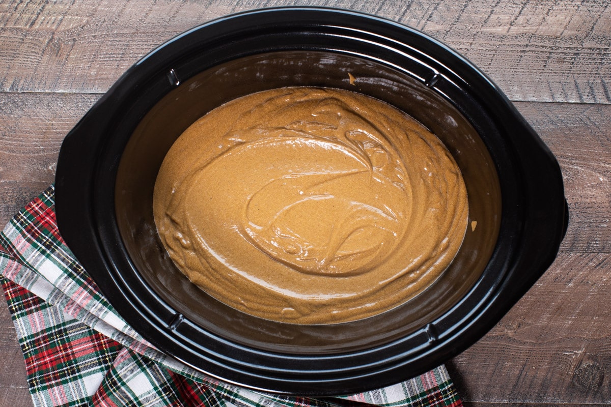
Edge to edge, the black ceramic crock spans 36.0 cm.
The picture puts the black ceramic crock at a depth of 45.2 cm.
